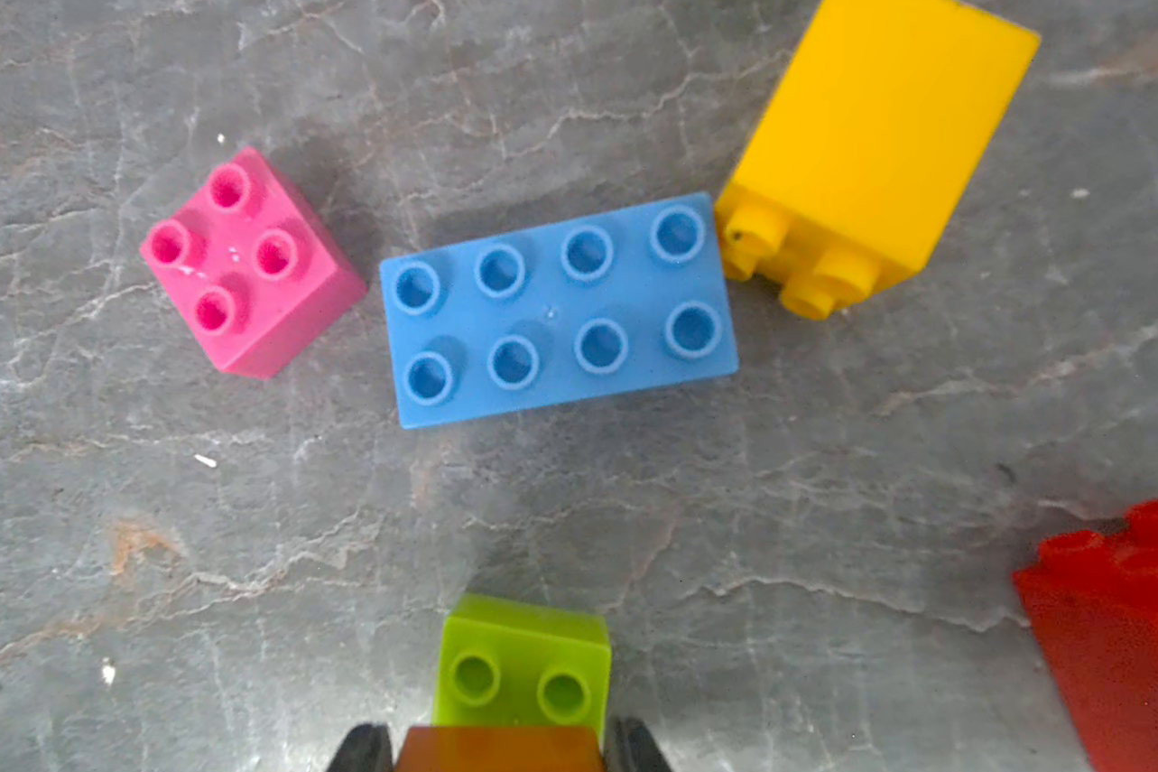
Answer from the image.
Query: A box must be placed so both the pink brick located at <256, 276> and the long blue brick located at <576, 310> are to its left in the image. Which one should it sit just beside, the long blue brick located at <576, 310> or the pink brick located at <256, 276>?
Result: the long blue brick
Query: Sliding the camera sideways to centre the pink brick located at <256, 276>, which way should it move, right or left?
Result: left
